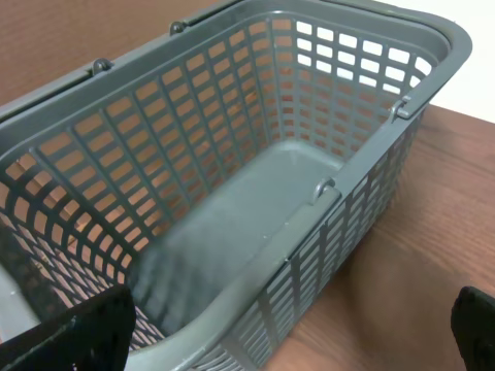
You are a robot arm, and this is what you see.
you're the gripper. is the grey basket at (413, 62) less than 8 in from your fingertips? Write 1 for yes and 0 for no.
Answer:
0
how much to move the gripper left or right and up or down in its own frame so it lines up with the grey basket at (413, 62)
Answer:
right 5.4 in, up 1.2 in
